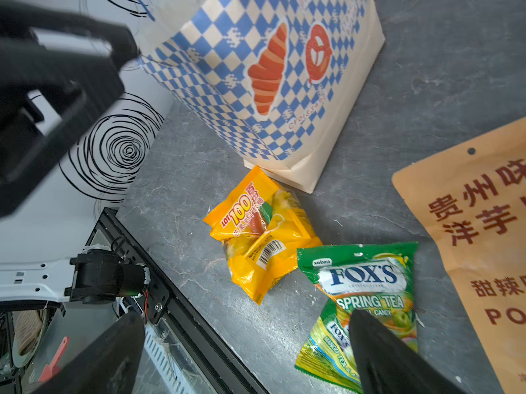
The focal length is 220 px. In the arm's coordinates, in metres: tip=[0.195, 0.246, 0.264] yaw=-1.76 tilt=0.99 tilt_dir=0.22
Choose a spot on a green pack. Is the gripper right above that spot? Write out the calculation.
Green pack: pixel (360, 299)
Going straight down, the gripper lands at: (331, 305)
Offset right in the picture ~ 0.031 m
Offset up in the picture ~ 0.005 m
Picture right, in the arm's axes = (cos(yaw), sin(yaw)) = (cos(-1.76), sin(-1.76)) = (-0.188, -0.982)
Picture up, in the arm's axes = (-sin(yaw), cos(yaw)) = (0.982, -0.188)
Move = offset right * picture right + offset up * picture up = 0.031 * (-0.188, -0.982) + 0.005 * (0.982, -0.188) = (-0.001, -0.031) m
New position = tip + move = (0.195, 0.246) + (-0.001, -0.031) = (0.194, 0.215) m
Distance to move = sqrt((-0.001)**2 + (-0.031)**2) = 0.031 m
Lined up (within 0.02 m)? 0.031 >= 0.02, so no
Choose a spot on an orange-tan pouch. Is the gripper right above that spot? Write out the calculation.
Orange-tan pouch: pixel (500, 239)
Going straight down, the gripper lands at: (331, 305)
Offset right in the picture ~ 0.164 m
Offset up in the picture ~ 0.057 m
Picture right, in the arm's axes = (cos(yaw), sin(yaw)) = (cos(-1.76), sin(-1.76)) = (-0.188, -0.982)
Picture up, in the arm's axes = (-sin(yaw), cos(yaw)) = (0.982, -0.188)
Move = offset right * picture right + offset up * picture up = 0.164 * (-0.188, -0.982) + 0.057 * (0.982, -0.188) = (0.025, -0.172) m
New position = tip + move = (0.195, 0.246) + (0.025, -0.172) = (0.220, 0.074) m
Distance to move = sqrt(0.025**2 + (-0.172)**2) = 0.174 m
Lined up (within 0.02 m)? 0.174 >= 0.02, so no
